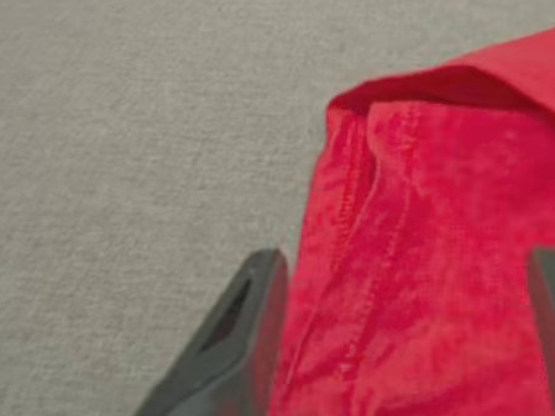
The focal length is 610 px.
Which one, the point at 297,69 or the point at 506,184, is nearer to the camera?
the point at 506,184

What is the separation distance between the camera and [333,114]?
0.202 m

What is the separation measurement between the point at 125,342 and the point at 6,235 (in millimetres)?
57

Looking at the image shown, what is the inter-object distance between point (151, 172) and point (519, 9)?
16.6 cm

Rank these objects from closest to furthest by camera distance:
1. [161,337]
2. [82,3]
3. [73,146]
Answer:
[161,337] → [73,146] → [82,3]

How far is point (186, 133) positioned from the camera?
0.218m

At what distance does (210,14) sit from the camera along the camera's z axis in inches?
10.62

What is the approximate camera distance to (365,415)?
0.456ft

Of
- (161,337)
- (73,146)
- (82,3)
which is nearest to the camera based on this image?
(161,337)

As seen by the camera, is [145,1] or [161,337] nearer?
[161,337]

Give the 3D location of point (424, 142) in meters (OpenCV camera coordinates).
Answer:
(0.043, -0.019, 0.176)

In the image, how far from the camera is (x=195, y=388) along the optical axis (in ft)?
0.264

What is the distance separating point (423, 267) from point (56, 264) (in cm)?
10.5

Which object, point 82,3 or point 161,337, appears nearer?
point 161,337

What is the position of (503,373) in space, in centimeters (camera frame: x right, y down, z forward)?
(5.5, 4.2, 14.4)

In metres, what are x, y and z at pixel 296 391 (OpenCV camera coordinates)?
(0.005, 0.042, 0.143)

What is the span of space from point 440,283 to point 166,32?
166mm

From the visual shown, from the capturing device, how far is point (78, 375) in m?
0.169

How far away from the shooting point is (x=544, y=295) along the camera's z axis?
3.54 inches

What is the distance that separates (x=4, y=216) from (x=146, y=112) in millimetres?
56

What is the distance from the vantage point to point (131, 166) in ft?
0.694

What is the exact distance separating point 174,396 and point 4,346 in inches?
4.51

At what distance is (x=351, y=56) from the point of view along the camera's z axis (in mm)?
235
